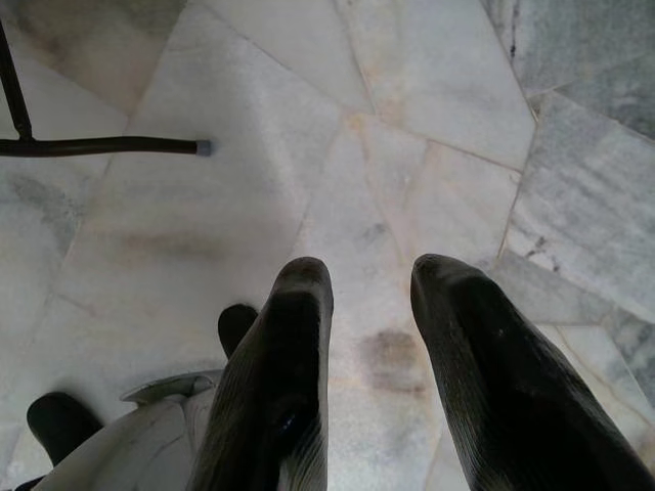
**Question:** Can you tell how far the surface at 228,224 is from the camera?
**Answer:** 27 in

**Question:** How far do you reckon the surface at 625,140 is from the surface at 562,215?
**Answer:** 7 in

**Question:** depth from camera for the surface at 120,381
**Answer:** 25 in

**Question:** Report the point-to-point distance between the surface at 120,381 and the surface at 228,224.
**Answer:** 12 in

**Question:** Let me check the distance from the surface at 448,197 to the surface at 242,265.
**Answer:** 15 in

